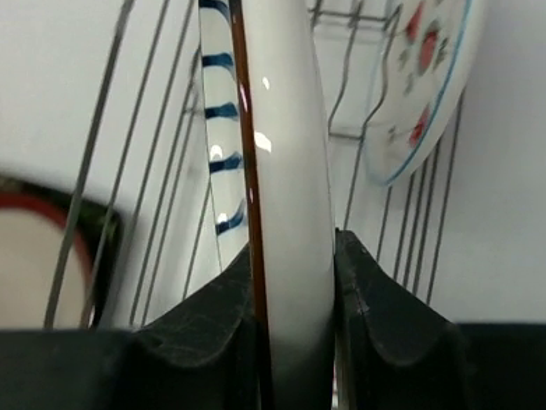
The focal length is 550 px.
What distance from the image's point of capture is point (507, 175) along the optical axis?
447mm

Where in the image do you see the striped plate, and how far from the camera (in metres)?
(268, 82), 0.093 metres

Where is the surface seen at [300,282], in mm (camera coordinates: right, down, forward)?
(5, 13, 96)

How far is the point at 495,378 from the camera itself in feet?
0.104

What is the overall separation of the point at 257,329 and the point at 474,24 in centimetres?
24.2

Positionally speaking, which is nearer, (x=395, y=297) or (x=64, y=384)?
(x=64, y=384)

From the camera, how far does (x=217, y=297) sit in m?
0.096

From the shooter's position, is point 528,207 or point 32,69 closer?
point 528,207

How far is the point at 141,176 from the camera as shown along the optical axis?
1.680 ft

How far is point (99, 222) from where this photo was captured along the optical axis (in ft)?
1.604

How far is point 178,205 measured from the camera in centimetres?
50.1

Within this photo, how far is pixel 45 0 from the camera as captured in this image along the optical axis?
0.560 meters

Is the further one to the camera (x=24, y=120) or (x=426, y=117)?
(x=24, y=120)

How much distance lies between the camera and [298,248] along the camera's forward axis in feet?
0.313

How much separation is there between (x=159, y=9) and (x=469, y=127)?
31.6 centimetres

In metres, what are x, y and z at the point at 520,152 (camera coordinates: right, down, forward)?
(0.207, -0.044, 0.447)

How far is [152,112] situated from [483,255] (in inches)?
12.64

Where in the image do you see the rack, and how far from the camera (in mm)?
(129, 126), 521 mm

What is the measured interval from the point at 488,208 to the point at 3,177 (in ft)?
1.414
